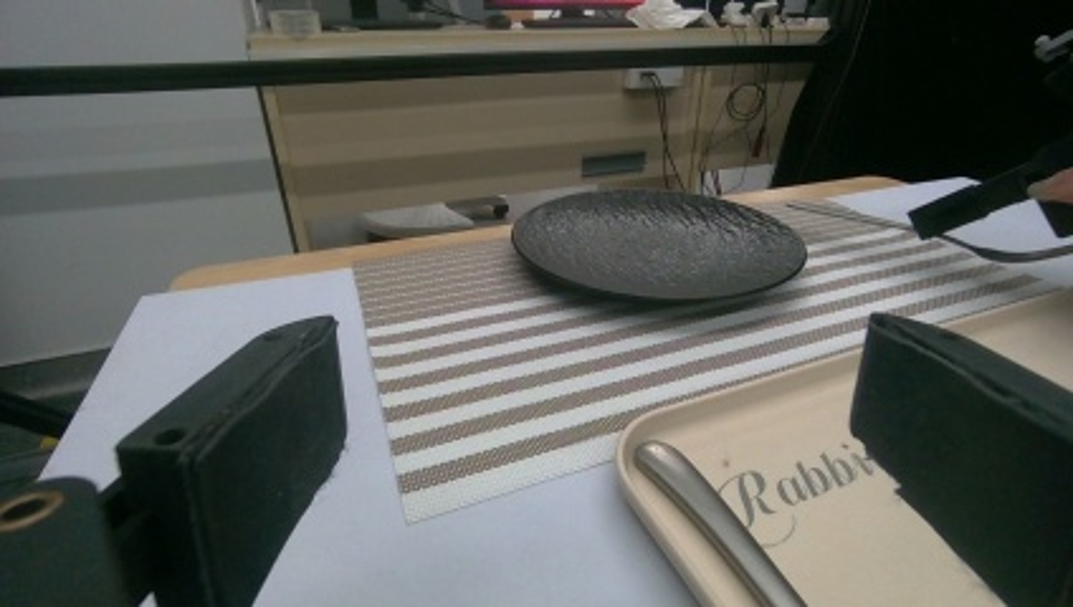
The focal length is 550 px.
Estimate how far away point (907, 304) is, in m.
0.351
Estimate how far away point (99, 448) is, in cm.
23.8
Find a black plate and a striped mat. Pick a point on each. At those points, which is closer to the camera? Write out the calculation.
Black plate: at (659, 241), depth ≈ 42.4 cm
Striped mat: at (507, 367), depth ≈ 29.1 cm
Comparison: 29.1 < 42.4
Closer: striped mat
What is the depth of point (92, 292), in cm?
123.1
